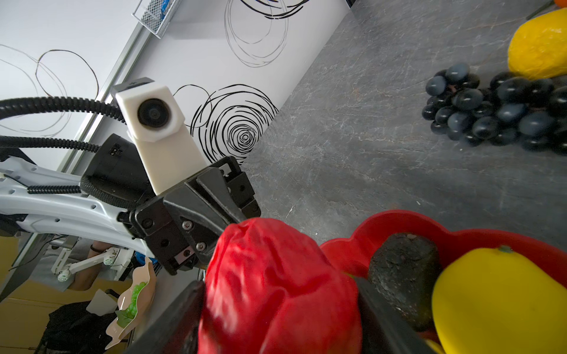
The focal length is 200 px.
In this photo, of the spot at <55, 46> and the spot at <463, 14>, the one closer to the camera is the spot at <463, 14>.
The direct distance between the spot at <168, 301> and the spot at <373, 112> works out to 28.3 inches.
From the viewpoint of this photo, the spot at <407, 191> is 9.6 inches away.
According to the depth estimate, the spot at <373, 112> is 13.6 inches from the camera.
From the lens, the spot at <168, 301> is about 23.5 inches away.
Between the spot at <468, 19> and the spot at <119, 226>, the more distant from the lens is the spot at <468, 19>.
